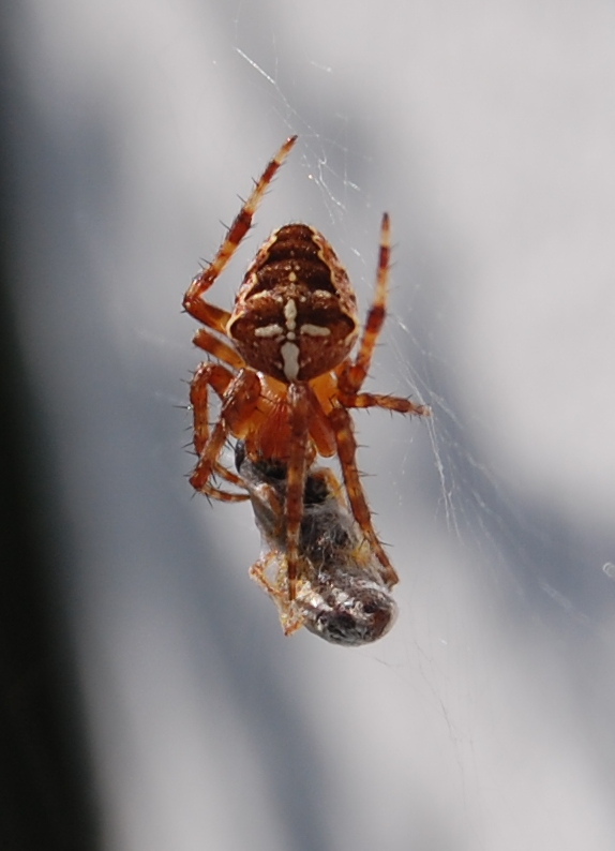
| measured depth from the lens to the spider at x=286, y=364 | 5.1 cm |
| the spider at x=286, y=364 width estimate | 1.2 cm |
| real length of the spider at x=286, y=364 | 2.3 cm |
